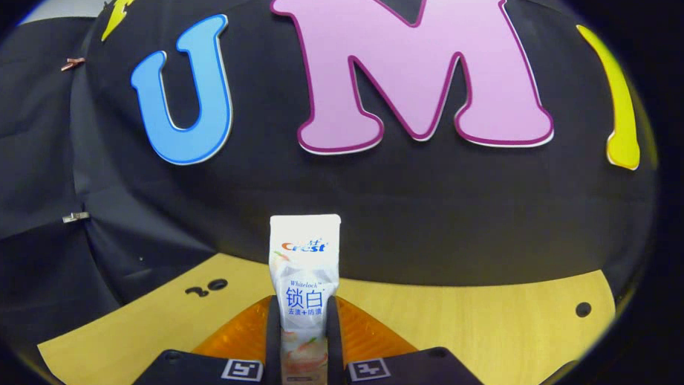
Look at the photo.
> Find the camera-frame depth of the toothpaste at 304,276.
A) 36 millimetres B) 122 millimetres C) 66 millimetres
B)
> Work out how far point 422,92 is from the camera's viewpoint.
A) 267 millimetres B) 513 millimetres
A)
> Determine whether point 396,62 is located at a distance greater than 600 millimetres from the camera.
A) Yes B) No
B)
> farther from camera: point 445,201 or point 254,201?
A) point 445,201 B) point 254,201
B)
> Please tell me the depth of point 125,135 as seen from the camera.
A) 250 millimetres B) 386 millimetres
B)
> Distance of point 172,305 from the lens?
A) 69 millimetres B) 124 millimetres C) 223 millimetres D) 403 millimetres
D)
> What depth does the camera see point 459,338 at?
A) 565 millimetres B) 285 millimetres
B)
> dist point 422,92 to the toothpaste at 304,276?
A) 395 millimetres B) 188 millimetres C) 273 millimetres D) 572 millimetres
C)
